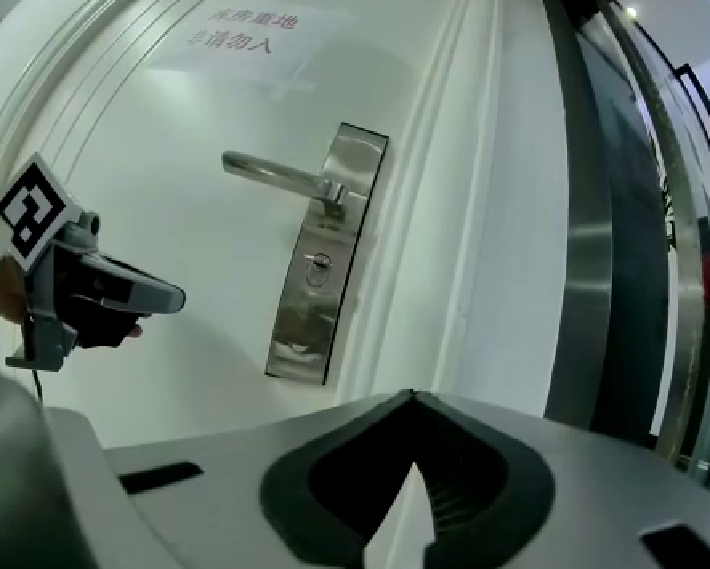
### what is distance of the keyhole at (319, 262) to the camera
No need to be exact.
28cm

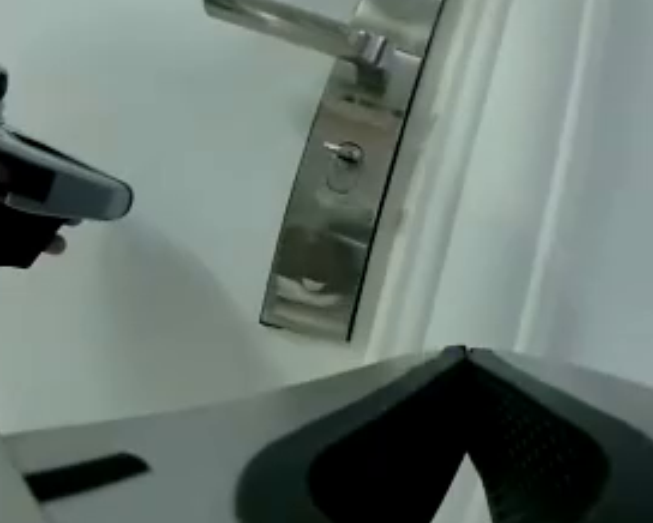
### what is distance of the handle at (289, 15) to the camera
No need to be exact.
20cm

